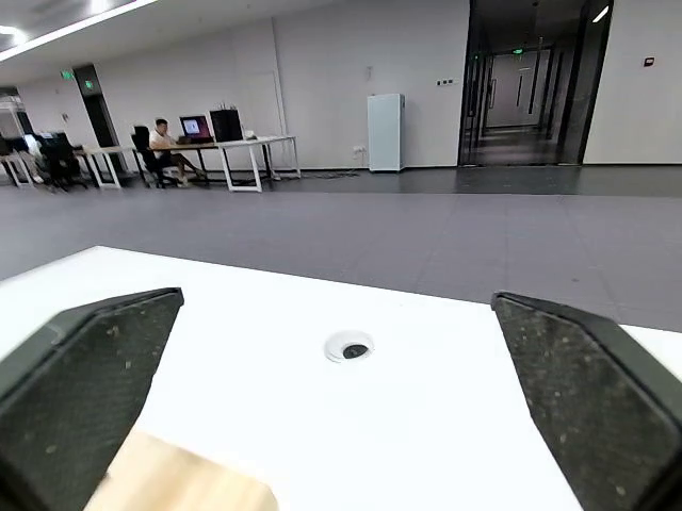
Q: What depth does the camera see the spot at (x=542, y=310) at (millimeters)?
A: 75 millimeters
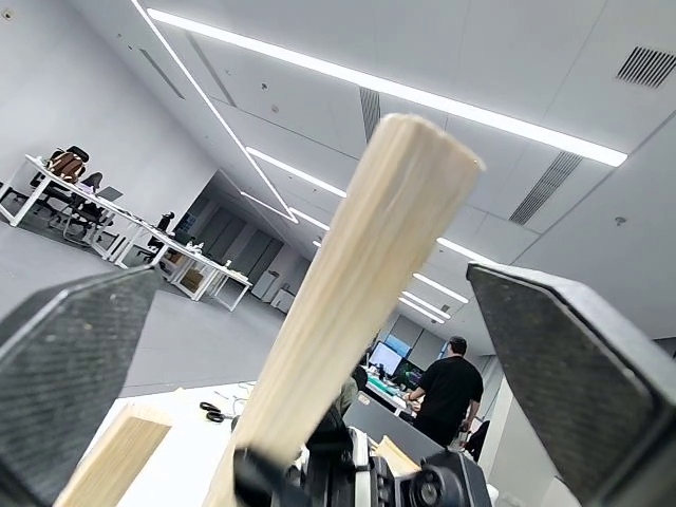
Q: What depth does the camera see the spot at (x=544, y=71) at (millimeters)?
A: 1744 millimeters
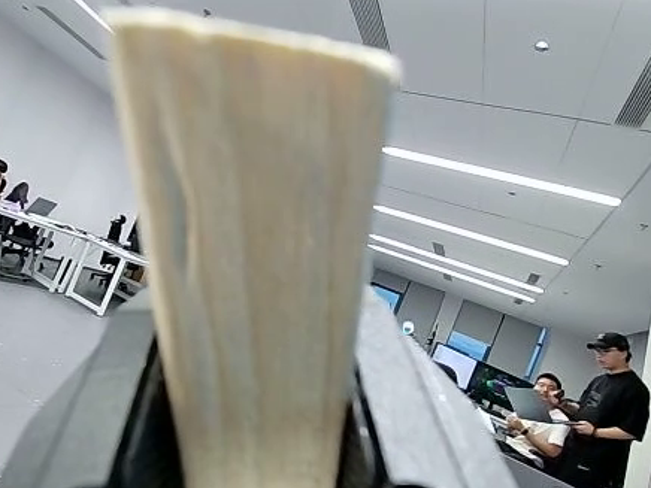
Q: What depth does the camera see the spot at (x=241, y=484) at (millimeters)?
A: 65 millimeters
